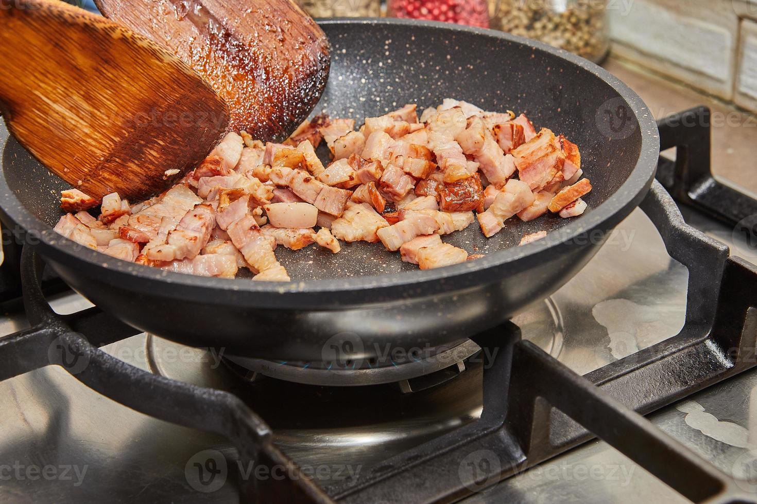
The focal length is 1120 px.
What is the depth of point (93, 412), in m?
0.448
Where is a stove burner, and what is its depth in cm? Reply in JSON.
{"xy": [357, 370], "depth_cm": 44.5}
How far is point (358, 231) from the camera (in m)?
0.477
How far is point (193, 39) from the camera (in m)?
0.524
